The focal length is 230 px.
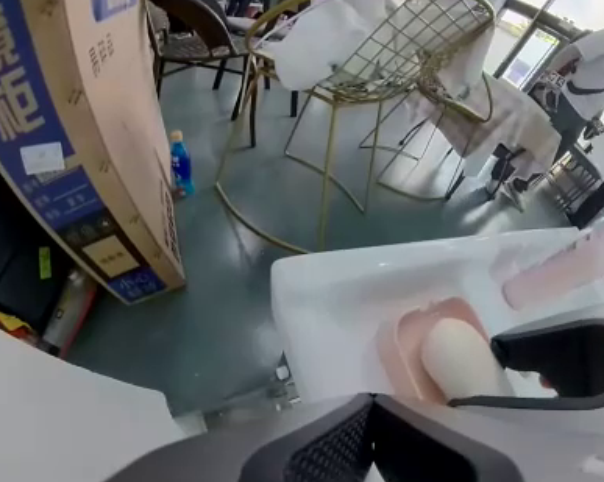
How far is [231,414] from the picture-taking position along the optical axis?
671 millimetres

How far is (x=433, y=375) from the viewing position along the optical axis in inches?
4.09

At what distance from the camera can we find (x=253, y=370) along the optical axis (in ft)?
1.767

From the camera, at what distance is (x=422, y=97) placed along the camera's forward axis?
3.995 ft

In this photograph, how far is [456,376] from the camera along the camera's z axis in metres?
0.097

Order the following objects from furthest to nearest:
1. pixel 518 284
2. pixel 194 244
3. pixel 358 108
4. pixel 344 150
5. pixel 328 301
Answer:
pixel 358 108 > pixel 344 150 > pixel 194 244 > pixel 518 284 > pixel 328 301

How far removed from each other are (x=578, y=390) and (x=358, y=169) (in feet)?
3.919

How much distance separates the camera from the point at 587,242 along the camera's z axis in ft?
0.335

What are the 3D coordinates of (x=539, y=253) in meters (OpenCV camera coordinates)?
(0.293, 0.004, 0.202)

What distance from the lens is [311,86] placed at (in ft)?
1.395

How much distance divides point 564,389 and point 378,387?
0.406 feet

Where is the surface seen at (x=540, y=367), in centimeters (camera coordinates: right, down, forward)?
(14.9, 7.9, 8.7)

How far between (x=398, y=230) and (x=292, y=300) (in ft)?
3.037

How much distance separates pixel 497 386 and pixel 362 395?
0.097 meters

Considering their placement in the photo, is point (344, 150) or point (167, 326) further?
point (344, 150)

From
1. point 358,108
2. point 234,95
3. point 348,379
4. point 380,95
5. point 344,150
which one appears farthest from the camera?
point 358,108

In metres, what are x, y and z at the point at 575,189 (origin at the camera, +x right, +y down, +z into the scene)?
(3.945, -1.013, 2.062)

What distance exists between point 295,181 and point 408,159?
789 mm

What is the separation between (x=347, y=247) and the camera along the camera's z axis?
32.99 inches

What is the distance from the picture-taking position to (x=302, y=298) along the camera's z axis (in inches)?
4.78

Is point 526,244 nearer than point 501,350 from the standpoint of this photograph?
No

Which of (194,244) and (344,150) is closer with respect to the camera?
(194,244)

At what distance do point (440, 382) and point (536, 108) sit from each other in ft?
4.436
